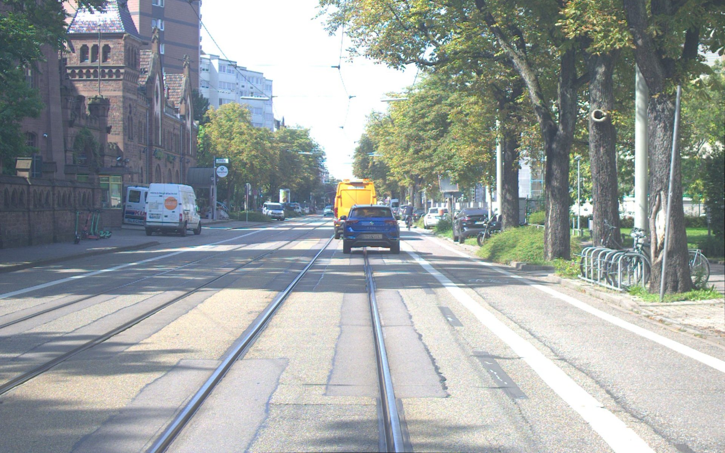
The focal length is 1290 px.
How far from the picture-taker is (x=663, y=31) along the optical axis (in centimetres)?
2064

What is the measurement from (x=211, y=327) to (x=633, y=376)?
5.83m

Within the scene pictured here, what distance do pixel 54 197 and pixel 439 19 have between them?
14527 mm

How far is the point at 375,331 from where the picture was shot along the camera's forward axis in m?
15.4

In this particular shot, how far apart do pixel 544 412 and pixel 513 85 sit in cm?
3489

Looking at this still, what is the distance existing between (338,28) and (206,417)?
1365 inches

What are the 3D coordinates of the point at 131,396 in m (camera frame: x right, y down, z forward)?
(-1.77, 1.34, 10.00)

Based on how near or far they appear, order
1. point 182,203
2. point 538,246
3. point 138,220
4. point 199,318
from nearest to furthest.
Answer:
point 199,318 < point 538,246 < point 182,203 < point 138,220

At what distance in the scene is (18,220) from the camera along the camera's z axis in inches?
1574

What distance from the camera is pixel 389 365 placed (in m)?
12.4

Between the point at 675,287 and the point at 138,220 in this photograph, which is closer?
the point at 675,287

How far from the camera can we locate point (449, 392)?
10.3 metres

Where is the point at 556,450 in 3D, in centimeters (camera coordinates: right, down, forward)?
(123, 143, 812)

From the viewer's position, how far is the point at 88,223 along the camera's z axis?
49.4 m

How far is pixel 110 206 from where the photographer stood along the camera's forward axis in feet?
175

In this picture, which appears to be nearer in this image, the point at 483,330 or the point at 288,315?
the point at 483,330

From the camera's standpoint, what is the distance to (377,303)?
64.1 feet

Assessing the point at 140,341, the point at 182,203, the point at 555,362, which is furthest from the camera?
the point at 182,203

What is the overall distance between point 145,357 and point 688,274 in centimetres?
1136

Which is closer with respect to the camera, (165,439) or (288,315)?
(165,439)

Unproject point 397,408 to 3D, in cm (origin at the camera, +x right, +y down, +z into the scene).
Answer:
(28, 137, 960)

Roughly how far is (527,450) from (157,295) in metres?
13.6

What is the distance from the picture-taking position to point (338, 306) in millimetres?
18965
